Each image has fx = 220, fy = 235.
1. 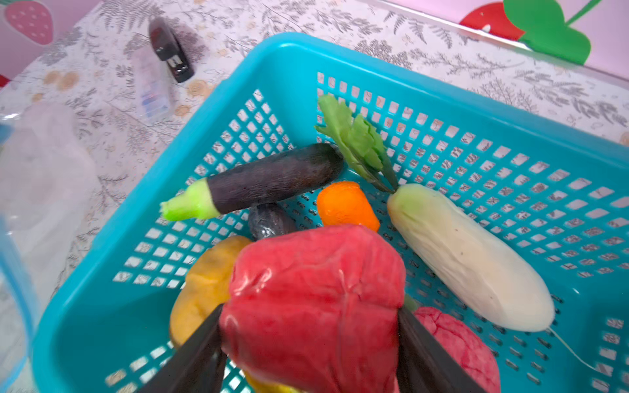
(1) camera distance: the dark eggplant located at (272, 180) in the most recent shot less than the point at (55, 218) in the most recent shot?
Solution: yes
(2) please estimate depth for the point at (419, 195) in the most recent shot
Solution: 181 mm or so.
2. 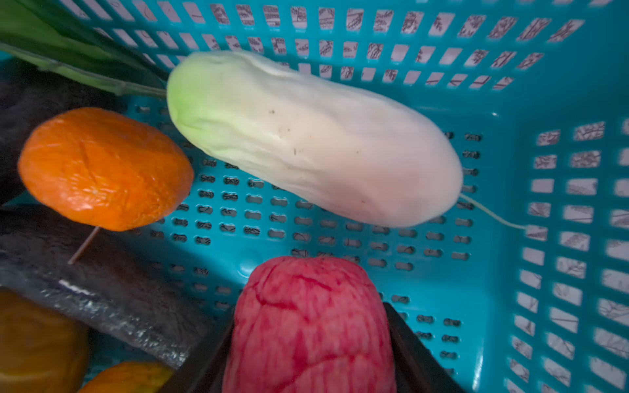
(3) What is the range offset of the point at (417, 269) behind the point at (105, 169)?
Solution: That's about 45 mm.
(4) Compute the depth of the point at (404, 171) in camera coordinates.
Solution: Looks like 85 mm.
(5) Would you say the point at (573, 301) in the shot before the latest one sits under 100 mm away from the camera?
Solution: no
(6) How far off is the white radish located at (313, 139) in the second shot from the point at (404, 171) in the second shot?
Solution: Around 37 mm, point to point.
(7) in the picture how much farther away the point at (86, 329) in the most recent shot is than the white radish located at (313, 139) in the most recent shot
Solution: 50 mm, approximately.
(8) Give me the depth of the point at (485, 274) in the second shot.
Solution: Around 125 mm.
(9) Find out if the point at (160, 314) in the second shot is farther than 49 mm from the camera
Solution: yes
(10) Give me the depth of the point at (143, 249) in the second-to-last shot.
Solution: About 159 mm.
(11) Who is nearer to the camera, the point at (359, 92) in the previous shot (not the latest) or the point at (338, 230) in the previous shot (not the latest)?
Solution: The point at (338, 230) in the previous shot (not the latest) is nearer the lens.
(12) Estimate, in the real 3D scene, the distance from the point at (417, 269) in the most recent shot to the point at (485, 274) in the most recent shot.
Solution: The distance is about 37 mm.
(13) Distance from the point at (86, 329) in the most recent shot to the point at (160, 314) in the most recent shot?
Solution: The distance is about 66 mm.
